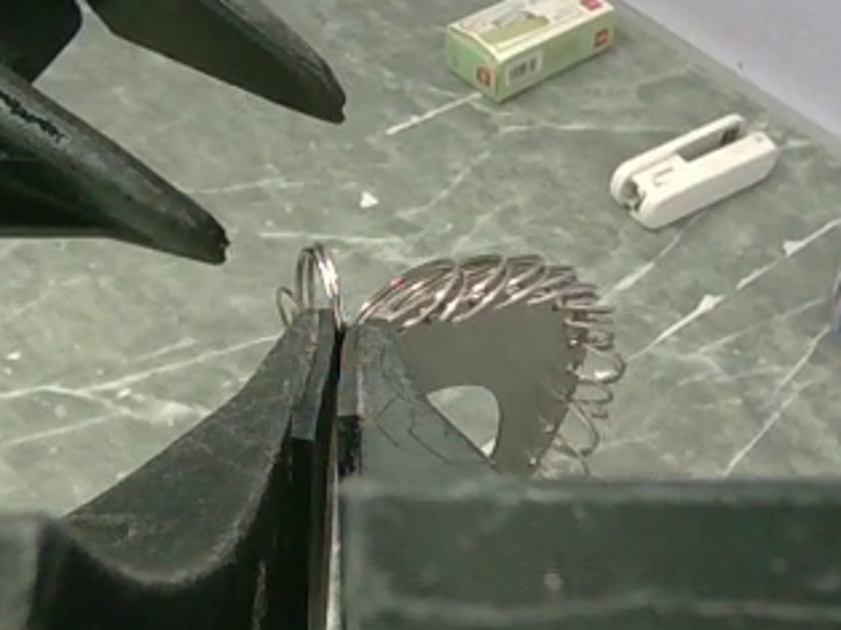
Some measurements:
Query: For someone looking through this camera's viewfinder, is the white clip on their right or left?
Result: Right
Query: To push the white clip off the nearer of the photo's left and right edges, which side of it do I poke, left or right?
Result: Left
